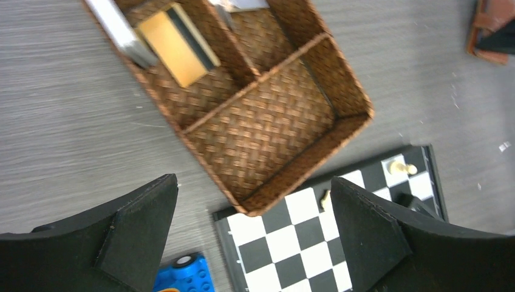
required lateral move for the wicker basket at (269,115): right
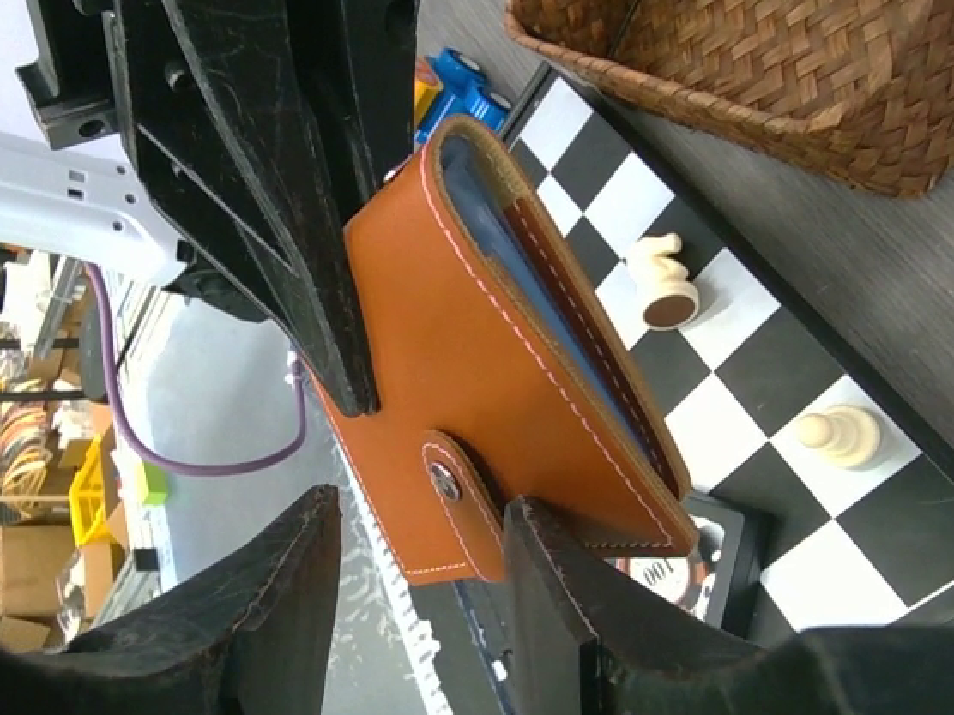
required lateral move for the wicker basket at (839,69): right
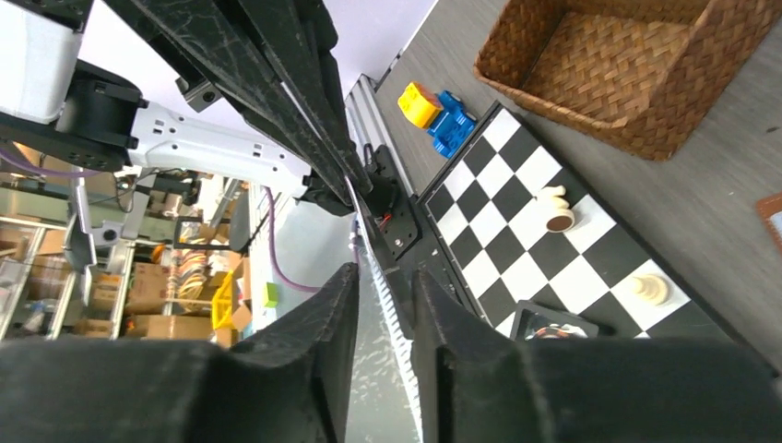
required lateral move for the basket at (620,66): right
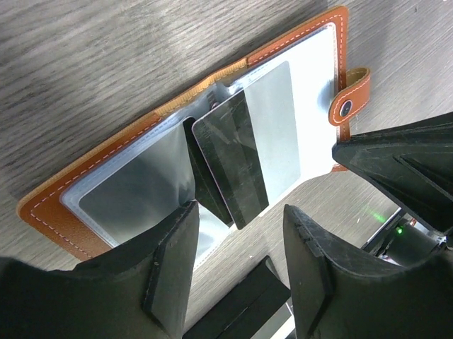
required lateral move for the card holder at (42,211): left
